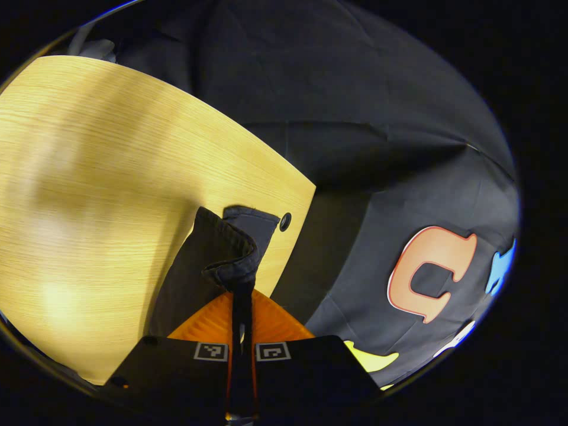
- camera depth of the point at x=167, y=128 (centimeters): 16.4
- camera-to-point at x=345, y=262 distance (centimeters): 51.4
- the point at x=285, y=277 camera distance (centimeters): 63.5
